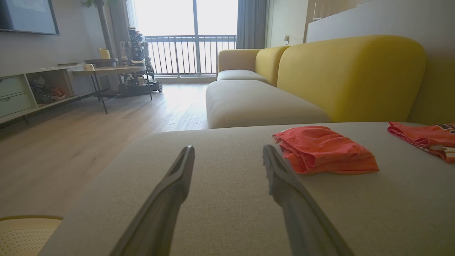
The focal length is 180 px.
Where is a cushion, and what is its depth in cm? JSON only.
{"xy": [237, 74], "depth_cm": 213.4}
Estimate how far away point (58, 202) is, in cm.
79.4
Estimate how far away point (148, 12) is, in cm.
363.5
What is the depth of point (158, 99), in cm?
253.4
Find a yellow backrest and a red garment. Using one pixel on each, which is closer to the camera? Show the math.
Yellow backrest: at (356, 75), depth: about 73.2 cm
Red garment: at (320, 151), depth: about 31.4 cm
Comparison: 31.4 < 73.2
Answer: red garment
